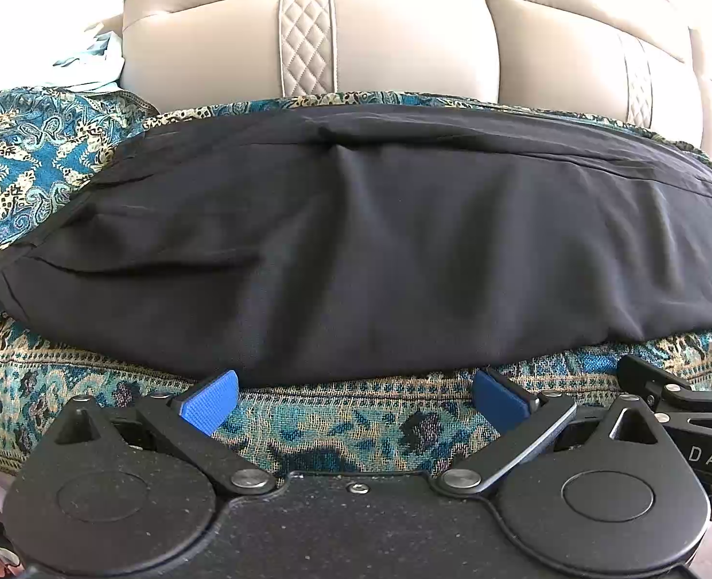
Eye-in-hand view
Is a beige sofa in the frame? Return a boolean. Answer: True
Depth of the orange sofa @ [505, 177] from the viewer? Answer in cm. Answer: I don't see the orange sofa anywhere in the frame.
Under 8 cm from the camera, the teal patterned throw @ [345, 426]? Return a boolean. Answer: False
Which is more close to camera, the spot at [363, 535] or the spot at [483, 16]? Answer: The spot at [363, 535].
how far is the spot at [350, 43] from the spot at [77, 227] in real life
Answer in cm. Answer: 46 cm.
